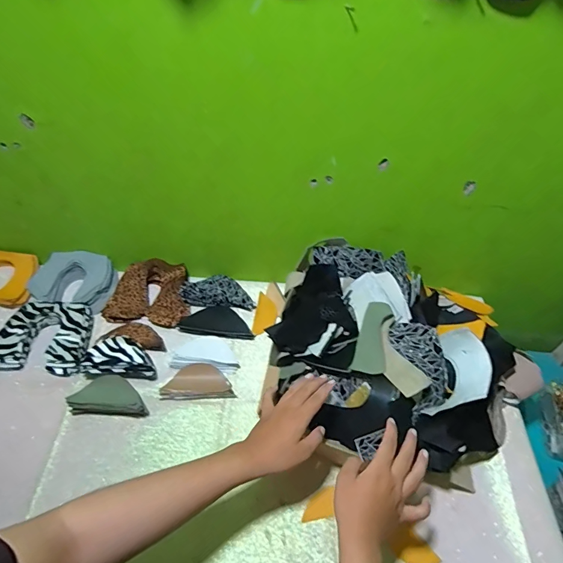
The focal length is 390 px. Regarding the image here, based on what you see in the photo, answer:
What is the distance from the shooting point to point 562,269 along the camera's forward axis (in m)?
0.768

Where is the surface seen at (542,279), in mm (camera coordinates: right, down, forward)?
(530, -3, 799)

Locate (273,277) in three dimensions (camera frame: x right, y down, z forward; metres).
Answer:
(-0.017, -0.008, 0.825)

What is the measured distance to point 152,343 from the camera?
73.8 cm

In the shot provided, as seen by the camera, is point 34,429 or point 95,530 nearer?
point 95,530

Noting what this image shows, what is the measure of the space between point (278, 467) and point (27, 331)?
1.758 ft

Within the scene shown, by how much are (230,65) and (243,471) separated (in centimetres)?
52.4

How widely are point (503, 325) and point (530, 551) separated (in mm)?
495

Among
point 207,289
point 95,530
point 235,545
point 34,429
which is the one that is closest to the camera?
point 95,530

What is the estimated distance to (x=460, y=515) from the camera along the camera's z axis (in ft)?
1.912

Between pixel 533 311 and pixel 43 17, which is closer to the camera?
pixel 43 17

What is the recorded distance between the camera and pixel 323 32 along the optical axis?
487 millimetres

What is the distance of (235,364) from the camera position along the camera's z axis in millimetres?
723

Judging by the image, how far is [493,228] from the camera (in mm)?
698

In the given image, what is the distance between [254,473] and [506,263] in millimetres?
621

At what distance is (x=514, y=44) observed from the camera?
48.5 cm

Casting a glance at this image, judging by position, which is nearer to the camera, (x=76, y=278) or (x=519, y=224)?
(x=519, y=224)

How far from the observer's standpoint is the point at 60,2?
50.5 centimetres

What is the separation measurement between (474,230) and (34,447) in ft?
2.660

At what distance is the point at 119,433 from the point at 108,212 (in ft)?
1.340

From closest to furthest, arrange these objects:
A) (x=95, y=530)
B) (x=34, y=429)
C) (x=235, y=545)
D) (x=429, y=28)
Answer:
(x=95, y=530), (x=429, y=28), (x=235, y=545), (x=34, y=429)

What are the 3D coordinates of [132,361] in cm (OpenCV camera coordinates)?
(-25.2, 13.5, 66.4)

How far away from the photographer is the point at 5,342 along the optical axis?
687 mm
